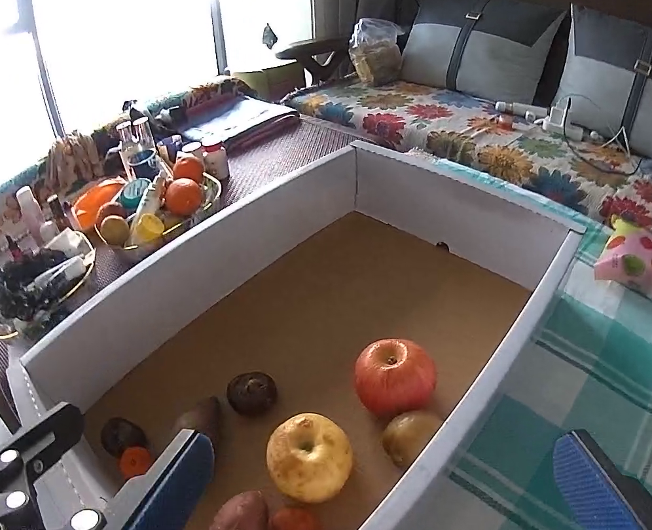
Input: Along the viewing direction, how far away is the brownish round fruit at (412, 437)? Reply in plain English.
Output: From the look of it, the brownish round fruit at (412, 437) is 258 millimetres from the camera.
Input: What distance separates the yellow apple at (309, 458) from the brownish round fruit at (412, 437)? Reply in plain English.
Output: From the yellow apple at (309, 458) to the brownish round fruit at (412, 437) it is 73 millimetres.
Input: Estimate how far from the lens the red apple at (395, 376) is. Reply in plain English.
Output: The red apple at (395, 376) is at a depth of 285 millimetres.
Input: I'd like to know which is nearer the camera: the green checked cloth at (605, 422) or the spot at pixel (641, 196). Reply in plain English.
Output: Comparing the green checked cloth at (605, 422) with the spot at pixel (641, 196), the nearer to the camera is the green checked cloth at (605, 422).
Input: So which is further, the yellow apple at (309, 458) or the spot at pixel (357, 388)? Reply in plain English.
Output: Comparing the spot at pixel (357, 388) and the yellow apple at (309, 458), the more distant object is the spot at pixel (357, 388).
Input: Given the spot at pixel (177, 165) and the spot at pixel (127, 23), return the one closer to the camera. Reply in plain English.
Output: Of the spot at pixel (177, 165) and the spot at pixel (127, 23), the shallower in depth is the spot at pixel (177, 165).
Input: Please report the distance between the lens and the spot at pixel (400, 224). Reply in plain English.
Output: The spot at pixel (400, 224) lies at roughly 507 millimetres from the camera.
